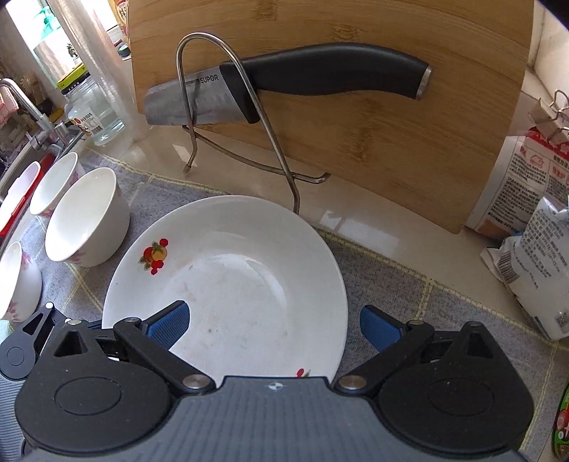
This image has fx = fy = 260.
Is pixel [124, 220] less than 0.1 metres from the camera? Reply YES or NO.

NO

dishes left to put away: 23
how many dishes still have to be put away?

23 dishes

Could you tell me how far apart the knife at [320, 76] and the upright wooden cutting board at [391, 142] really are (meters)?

~0.052 metres

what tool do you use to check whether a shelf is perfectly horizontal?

a spirit level

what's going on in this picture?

a black gripper is over a kitchen counter with a white plate, some white cups or bowls, a big knife and a wooden board at the back.

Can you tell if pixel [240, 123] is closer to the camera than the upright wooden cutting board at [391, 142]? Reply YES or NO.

NO

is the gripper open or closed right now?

it's open.

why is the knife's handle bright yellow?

it isn't, the handle is black

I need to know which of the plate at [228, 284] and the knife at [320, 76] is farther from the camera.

The plate

